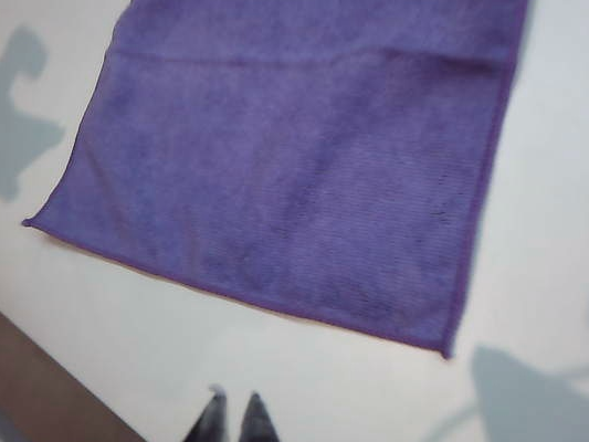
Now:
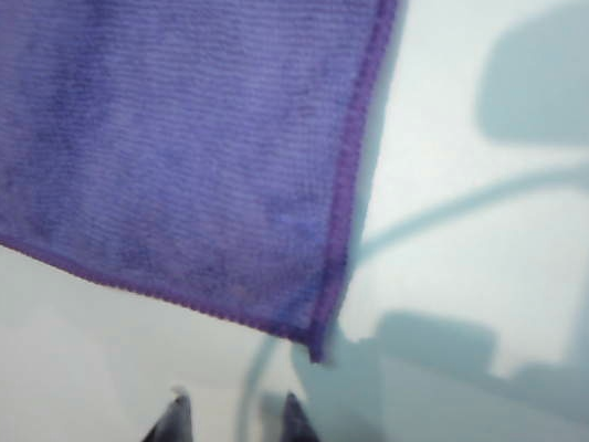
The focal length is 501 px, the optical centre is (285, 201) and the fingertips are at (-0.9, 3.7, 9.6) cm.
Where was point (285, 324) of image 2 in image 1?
[426, 339]
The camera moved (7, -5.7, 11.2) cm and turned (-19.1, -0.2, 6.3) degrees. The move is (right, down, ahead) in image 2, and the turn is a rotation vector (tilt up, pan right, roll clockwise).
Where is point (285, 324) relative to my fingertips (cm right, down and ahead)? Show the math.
Match in image 1: (426, 339)
Lens distortion: small
Corrected for the turn = (426, 339) rotated by (19.1, 0.2, -6.3) degrees = (429, 153)
Shift in y = 153 - 324 = -171 px
Pixels from centre = 153 - 201 = -48 px
Depth = (focal length * move down - pixels from centre * move ahead) / shift = (501 * (-5.7) - (-48) * 11.2) / (-171) = (-2855.7 - (-537.6)) / (-171) = -2318.1 / (-171) = 13.6 cm
Right of the camera = (x - centre x) * depth / focal length = (285 - 285) * 13.6 / 501 = 0.0 cm
Down from the camera = (y - centre y) * depth / focal length = (324 - 201) * 13.6 / 501 = 3.3 cm
From the fingertips = (right, down, depth) - fingertips = (0.0, 3.3, 13.6) - (-0.9, 3.7, 9.6) = (0.9, -0.4, 4.0) cm
Would the fingertips close on that exact spot? no
